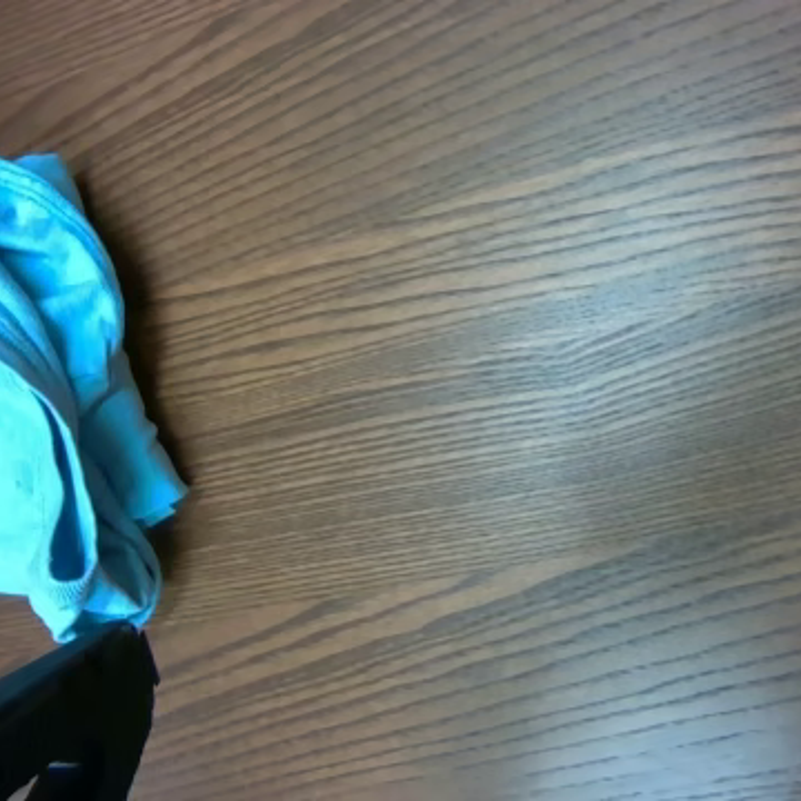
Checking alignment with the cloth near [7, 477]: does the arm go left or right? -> left
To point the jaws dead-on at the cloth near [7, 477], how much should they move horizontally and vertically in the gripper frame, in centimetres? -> 20.7 left and 8.7 down
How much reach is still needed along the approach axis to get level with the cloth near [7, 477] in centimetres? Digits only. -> 19.2
